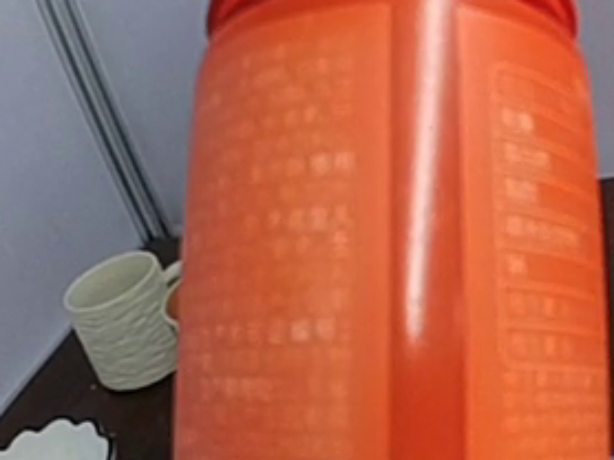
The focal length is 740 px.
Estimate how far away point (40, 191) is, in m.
0.764
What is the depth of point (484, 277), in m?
0.069
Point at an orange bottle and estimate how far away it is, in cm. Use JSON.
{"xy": [394, 452], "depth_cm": 6.4}
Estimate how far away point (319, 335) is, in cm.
6.7
